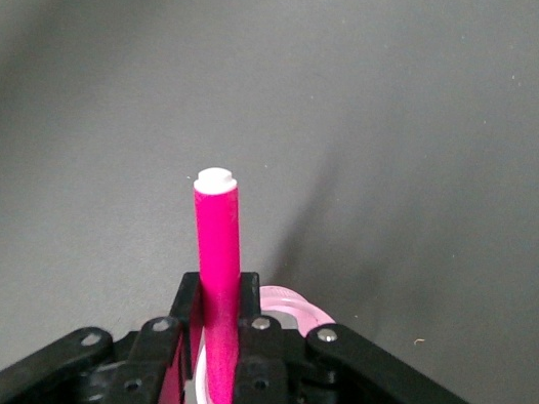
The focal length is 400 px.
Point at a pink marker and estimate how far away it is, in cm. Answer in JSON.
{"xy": [215, 187], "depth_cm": 13.9}
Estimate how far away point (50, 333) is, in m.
0.315
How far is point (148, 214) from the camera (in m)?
0.332
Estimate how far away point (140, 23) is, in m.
0.368
